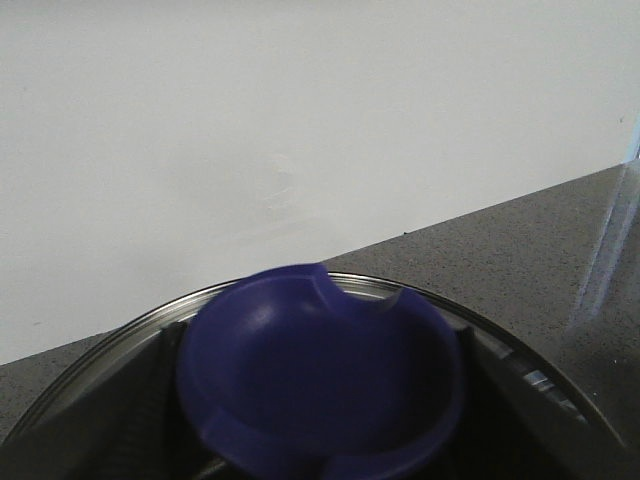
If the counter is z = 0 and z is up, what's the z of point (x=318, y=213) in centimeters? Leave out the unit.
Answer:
5.2
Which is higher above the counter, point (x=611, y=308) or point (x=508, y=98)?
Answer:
point (x=508, y=98)
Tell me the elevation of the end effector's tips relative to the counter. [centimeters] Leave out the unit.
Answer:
19.2
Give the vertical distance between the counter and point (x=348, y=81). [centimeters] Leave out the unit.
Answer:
16.8
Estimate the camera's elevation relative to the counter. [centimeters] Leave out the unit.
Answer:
28.1
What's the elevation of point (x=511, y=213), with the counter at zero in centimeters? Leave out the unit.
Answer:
0.0
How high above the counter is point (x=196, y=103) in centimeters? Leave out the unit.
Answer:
16.8
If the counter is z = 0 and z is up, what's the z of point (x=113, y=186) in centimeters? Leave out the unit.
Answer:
12.0
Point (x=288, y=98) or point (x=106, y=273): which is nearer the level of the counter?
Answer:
point (x=106, y=273)
